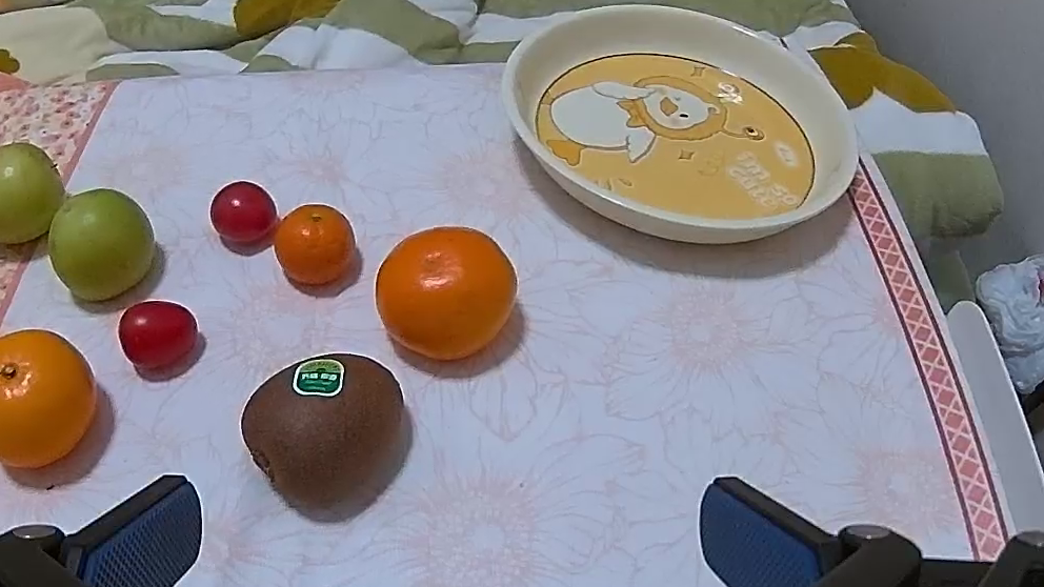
If I exchange the positions of the yellow cartoon and the stickered kiwi, which way does the stickered kiwi travel in this photo, right or left?
Right
When the yellow cartoon is pulled away from the stickered kiwi, which side of the yellow cartoon goes last, left or right?
Left
With only the camera's flash lighting them and equally reflective surfaces, which should I tell someone will look dimmer, the yellow cartoon or the stickered kiwi?
The yellow cartoon
In 'the stickered kiwi is ___ the camera than the yellow cartoon', which phrase, farther from or closer to, would make the sentence right?
Closer to
